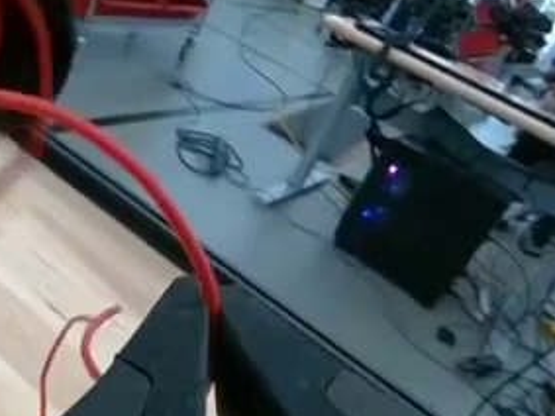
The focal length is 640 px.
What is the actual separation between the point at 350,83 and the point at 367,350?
1.155 m

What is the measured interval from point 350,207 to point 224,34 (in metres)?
2.594

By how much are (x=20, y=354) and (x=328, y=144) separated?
2.978 m

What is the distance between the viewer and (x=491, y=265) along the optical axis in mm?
2734

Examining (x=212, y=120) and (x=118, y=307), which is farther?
(x=212, y=120)

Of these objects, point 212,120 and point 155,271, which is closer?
point 155,271

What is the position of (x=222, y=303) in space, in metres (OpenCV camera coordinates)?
(-0.009, 0.014, 0.097)

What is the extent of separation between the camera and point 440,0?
126.67 inches

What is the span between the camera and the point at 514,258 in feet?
9.029

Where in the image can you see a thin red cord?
[148,187]

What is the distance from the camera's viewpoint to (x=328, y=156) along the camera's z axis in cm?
336.3

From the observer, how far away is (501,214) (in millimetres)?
2348

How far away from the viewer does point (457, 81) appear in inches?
87.65

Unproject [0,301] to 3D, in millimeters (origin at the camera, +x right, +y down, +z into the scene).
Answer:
(-166, 56, 358)

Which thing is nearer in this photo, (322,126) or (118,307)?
(118,307)

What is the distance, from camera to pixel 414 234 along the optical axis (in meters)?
2.481

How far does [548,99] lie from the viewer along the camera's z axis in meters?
2.568

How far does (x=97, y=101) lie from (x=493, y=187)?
1.625 m
